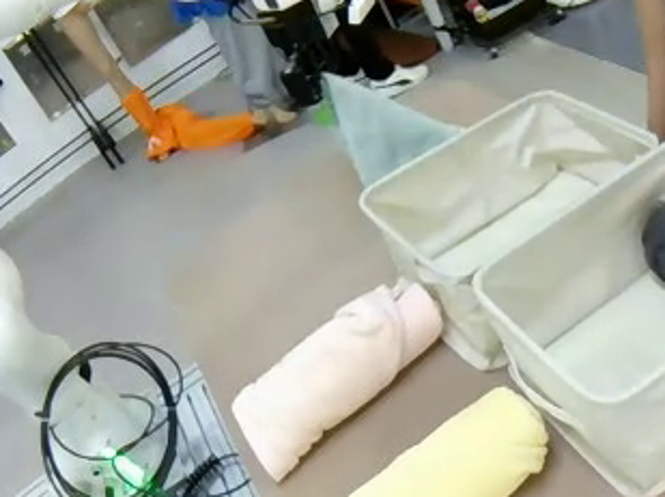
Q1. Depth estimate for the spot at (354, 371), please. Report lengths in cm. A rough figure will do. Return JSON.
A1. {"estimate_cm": 79}

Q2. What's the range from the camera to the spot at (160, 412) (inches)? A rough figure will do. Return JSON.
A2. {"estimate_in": 45}

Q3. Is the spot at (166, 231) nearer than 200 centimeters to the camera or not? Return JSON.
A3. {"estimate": false}

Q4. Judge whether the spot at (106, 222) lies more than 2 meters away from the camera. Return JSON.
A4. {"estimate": true}

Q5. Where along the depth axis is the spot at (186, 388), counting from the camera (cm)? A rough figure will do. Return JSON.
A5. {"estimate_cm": 123}

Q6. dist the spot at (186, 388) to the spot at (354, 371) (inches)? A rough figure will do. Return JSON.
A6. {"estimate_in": 21}

